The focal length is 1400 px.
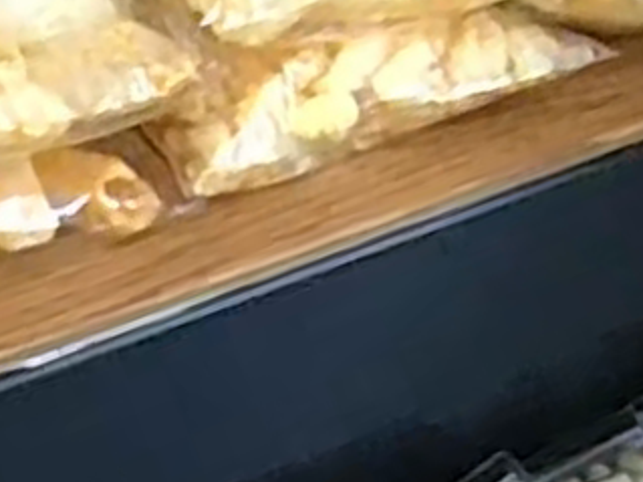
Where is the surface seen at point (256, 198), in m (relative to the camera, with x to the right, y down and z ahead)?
(-0.013, -0.008, 0.276)

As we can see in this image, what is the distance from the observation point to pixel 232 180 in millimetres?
260

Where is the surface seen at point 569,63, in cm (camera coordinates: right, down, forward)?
(5.0, -3.6, 28.5)

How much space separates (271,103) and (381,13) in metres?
0.03

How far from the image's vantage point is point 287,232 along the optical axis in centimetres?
26.7

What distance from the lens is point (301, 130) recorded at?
0.877 feet

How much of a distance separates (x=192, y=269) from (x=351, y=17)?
5.7cm

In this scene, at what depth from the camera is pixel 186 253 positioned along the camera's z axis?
0.26m

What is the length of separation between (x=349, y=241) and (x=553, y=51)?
0.193 feet

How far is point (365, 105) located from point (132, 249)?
5.3 cm

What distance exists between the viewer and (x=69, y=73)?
0.24 meters

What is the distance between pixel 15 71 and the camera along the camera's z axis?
238mm

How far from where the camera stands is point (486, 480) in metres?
0.81

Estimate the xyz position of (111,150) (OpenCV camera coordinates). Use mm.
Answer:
(-41, -18, 268)

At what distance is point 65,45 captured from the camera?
0.803 feet

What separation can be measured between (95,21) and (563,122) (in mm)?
101

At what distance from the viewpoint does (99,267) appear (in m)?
0.26

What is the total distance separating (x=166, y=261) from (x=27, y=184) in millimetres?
30
